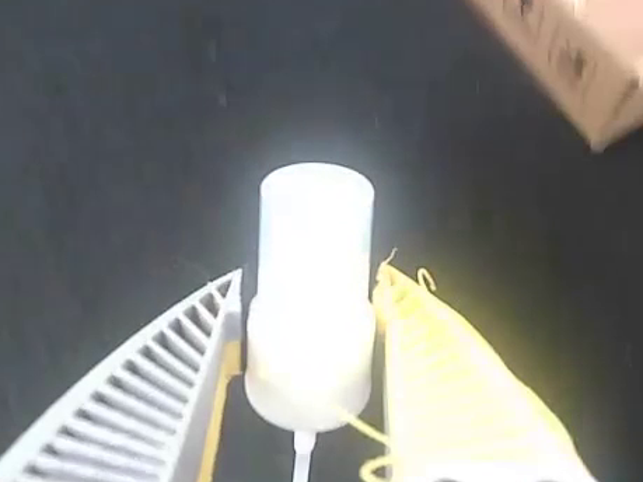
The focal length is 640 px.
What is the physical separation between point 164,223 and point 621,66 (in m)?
0.199

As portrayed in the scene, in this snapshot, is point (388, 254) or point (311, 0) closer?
point (388, 254)

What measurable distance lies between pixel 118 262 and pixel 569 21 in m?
0.215

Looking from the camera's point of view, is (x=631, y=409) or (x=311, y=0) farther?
(x=311, y=0)

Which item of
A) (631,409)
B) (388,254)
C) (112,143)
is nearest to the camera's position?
(631,409)

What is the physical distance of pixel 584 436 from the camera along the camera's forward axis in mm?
236

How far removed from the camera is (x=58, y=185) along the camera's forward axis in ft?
0.998

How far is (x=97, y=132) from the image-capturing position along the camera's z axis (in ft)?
1.023

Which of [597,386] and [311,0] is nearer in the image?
[597,386]

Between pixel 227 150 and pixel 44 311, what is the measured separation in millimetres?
108

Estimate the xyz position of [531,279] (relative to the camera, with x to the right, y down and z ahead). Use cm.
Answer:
(8.5, 1.5, 25.9)

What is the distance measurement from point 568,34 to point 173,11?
0.198 meters

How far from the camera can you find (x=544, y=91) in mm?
287

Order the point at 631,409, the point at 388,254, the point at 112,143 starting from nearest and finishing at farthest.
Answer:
the point at 631,409 → the point at 388,254 → the point at 112,143

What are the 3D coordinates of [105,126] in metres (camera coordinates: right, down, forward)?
(-0.107, -0.057, 0.312)

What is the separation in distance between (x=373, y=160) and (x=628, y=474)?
15.5 cm

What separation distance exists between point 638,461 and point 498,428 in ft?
0.569

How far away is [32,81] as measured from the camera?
0.328m

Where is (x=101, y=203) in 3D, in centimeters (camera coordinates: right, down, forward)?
(-10.3, -1.7, 29.8)

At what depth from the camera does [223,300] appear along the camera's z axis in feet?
0.389

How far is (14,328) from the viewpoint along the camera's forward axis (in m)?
0.281

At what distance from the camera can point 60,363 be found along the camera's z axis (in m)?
0.273

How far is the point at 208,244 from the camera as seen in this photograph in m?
0.284
